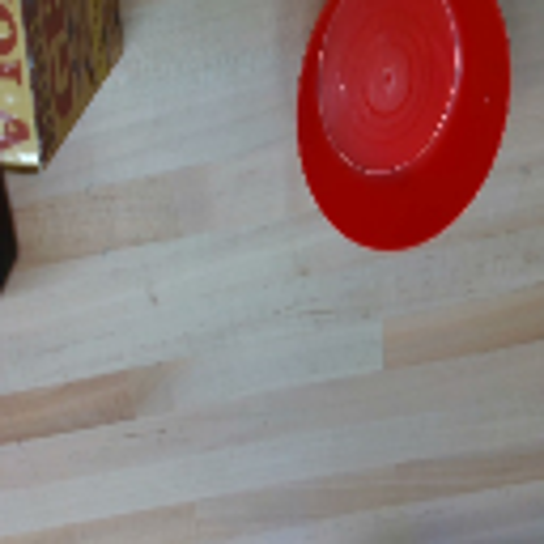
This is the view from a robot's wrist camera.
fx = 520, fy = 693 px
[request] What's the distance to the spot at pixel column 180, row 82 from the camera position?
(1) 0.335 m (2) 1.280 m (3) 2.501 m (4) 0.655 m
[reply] (1)
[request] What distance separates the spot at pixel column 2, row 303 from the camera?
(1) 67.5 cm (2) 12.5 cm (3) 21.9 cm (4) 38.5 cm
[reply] (4)
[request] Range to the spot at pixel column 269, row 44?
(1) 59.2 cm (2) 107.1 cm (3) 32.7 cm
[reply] (3)
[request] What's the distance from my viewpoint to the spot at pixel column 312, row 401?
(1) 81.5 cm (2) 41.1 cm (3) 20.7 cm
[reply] (2)
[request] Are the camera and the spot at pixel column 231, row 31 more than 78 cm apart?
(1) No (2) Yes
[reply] (1)
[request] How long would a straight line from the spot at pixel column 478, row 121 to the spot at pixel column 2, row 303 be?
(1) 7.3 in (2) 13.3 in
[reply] (2)
